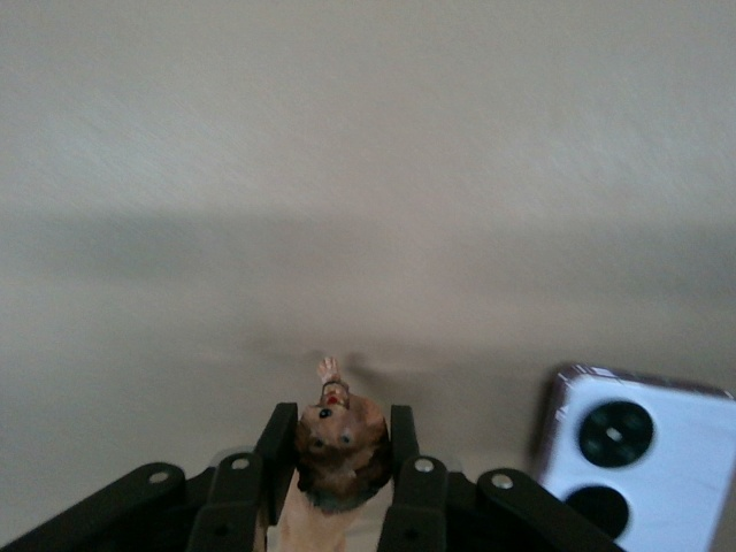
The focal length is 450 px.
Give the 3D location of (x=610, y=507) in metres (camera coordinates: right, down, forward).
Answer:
(0.098, 0.093, 0.181)

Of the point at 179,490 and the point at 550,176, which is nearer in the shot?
the point at 179,490

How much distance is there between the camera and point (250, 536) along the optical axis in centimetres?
8.6

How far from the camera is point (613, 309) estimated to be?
0.624 ft

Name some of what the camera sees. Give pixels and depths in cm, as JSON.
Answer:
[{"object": "lion statue", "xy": [342, 443], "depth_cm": 13.0}]

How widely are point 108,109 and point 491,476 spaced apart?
21.3cm

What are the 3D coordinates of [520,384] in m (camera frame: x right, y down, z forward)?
(0.067, 0.047, 0.200)

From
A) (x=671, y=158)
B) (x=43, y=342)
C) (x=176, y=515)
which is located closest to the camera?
(x=176, y=515)

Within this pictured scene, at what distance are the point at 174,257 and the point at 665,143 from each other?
0.710 feet

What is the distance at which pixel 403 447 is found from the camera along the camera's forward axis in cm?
13.1

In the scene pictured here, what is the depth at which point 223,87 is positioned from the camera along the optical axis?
0.628 feet

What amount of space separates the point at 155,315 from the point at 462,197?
6.02 inches

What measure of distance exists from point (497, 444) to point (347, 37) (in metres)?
0.190

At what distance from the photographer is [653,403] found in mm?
173

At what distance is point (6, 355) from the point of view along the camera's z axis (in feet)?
0.736

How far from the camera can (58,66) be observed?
0.197 m

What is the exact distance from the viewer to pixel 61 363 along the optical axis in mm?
222

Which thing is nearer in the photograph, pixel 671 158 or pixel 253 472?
pixel 253 472
